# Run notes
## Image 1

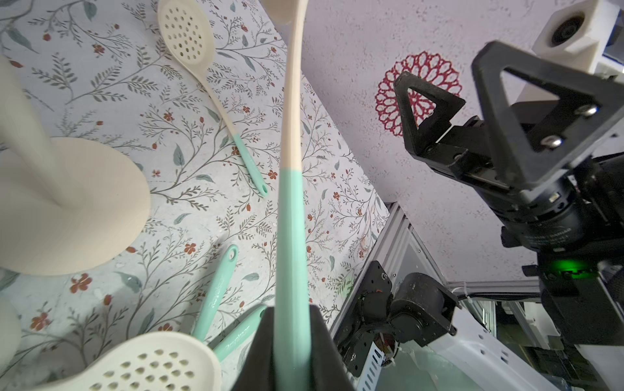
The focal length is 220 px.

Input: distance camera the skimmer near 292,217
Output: I'd say 0.076 m.
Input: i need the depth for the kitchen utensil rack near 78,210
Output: Looks like 0.230 m.
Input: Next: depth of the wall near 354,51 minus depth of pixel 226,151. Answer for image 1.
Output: Looks like 0.163 m.
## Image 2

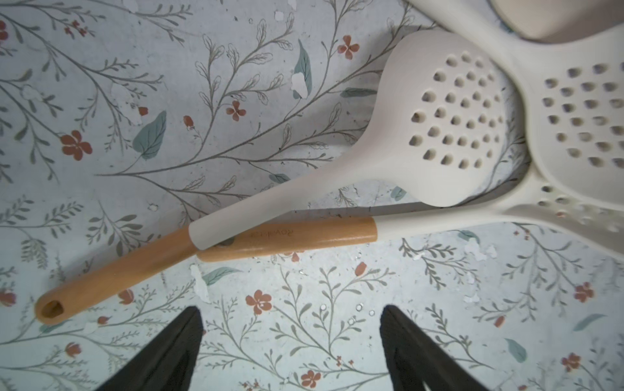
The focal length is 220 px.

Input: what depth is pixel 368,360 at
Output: Estimated at 0.179 m.
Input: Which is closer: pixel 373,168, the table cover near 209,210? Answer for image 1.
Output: The table cover near 209,210 sits closer.
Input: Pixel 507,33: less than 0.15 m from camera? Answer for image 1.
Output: Nope
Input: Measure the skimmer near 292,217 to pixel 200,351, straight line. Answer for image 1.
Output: Around 0.192 m.
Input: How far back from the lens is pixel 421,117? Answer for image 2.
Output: 0.119 m or so.
